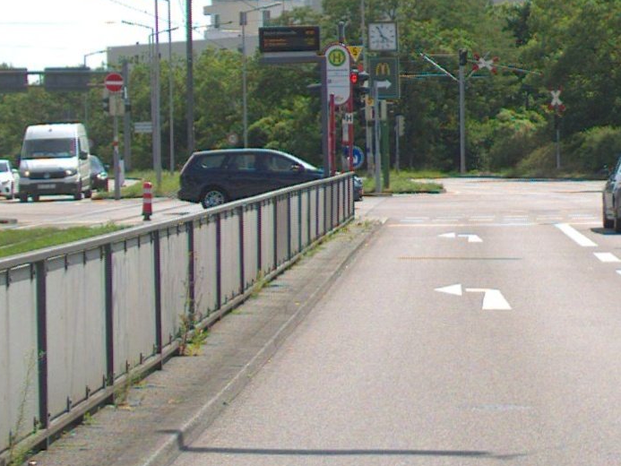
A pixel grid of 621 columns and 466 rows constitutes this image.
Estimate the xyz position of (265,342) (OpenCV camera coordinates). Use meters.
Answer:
(-0.32, 0.79, 22.25)

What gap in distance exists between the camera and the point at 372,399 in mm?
18409

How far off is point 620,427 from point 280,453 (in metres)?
2.23

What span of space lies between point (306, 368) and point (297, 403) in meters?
2.36

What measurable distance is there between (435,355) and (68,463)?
8.48 m

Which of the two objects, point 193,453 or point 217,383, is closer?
point 193,453

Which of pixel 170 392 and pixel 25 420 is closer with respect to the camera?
pixel 25 420

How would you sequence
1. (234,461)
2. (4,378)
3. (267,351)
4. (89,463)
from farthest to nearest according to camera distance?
(267,351) → (234,461) → (89,463) → (4,378)

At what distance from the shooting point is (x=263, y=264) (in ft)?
86.5

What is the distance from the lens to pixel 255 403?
17.9m

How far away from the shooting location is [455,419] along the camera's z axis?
56.0ft

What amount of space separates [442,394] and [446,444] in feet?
10.2

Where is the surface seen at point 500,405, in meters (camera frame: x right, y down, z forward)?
(1.12, 1.01, 18.10)

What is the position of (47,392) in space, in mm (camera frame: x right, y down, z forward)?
(-1138, 685, 13458)

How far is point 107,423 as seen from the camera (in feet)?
50.7

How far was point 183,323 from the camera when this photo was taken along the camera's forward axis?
19335 millimetres

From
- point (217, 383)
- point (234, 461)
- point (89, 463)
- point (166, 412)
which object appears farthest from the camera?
point (217, 383)

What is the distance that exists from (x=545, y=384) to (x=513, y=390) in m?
0.50

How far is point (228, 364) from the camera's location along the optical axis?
20.2 metres

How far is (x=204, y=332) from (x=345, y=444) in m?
4.96

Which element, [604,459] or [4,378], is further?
[604,459]

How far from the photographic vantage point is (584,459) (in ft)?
49.1

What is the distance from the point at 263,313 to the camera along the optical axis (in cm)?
2564
